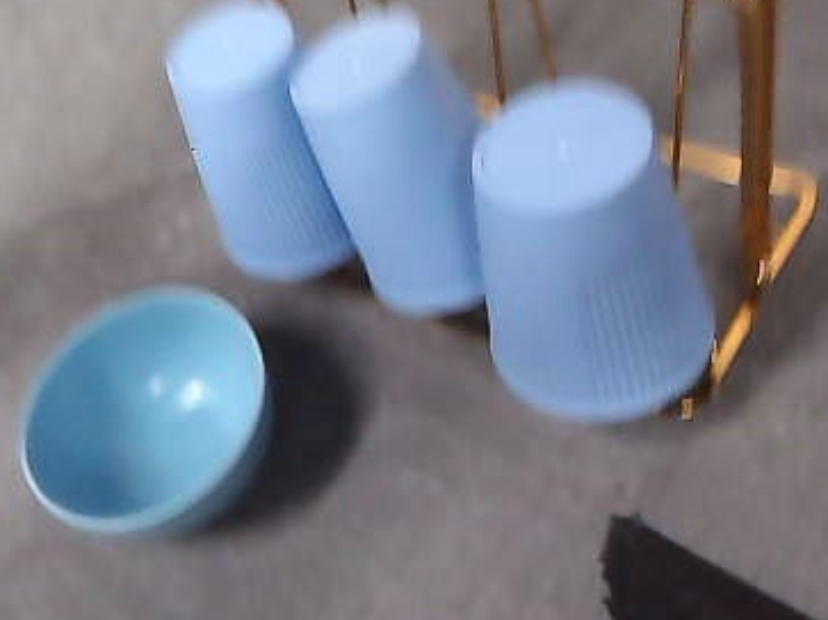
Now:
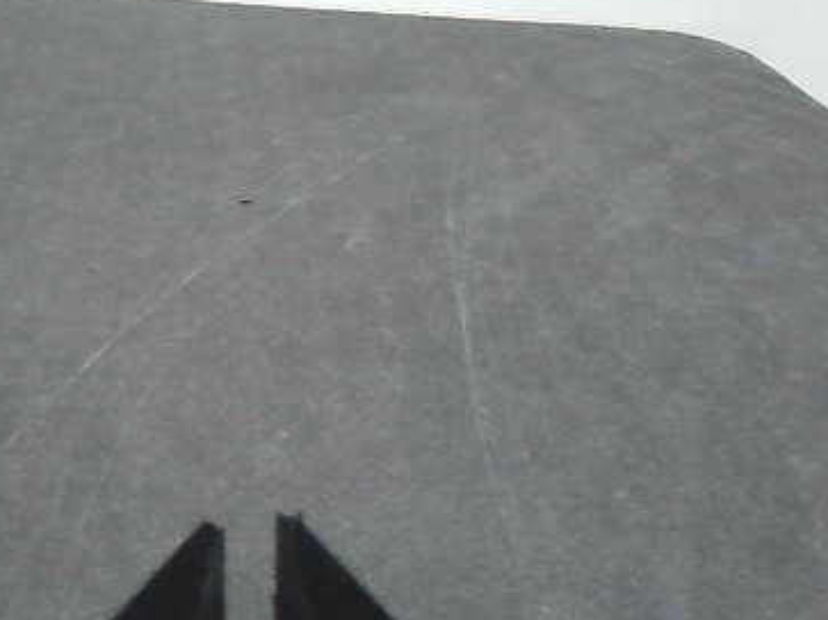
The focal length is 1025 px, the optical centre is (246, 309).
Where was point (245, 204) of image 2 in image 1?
hidden
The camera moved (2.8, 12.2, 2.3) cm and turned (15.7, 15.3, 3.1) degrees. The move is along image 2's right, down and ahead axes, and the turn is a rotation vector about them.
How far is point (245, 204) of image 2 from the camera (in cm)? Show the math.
Same point in image 1: hidden, so can't triangulate
Depth ~ 45.8 cm
